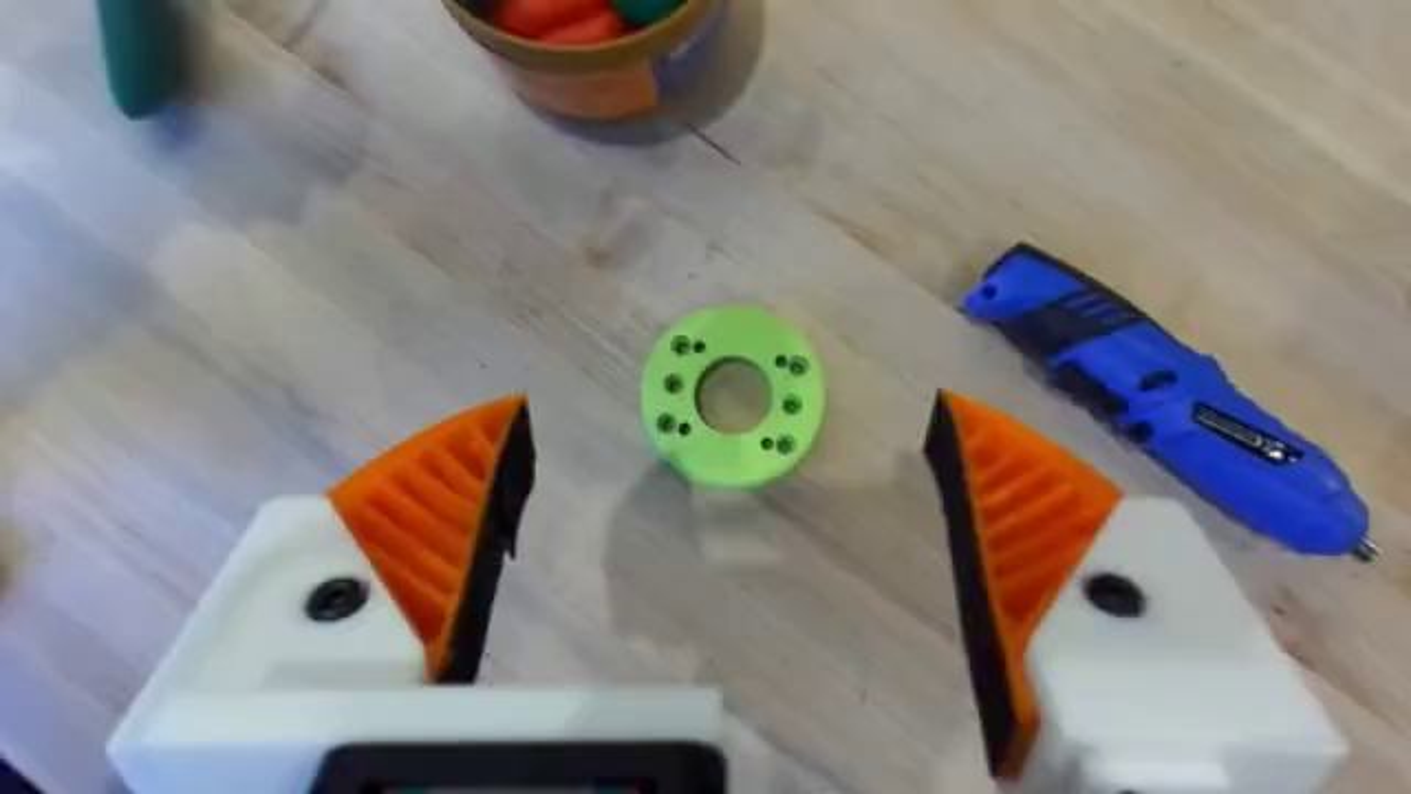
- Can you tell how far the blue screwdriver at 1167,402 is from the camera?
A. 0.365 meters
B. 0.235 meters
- A
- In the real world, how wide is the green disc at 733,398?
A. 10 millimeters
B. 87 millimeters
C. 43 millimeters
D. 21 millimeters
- B
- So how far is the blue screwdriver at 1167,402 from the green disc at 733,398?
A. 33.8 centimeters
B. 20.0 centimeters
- B
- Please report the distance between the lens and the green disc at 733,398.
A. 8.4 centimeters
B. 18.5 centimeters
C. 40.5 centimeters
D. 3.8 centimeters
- C
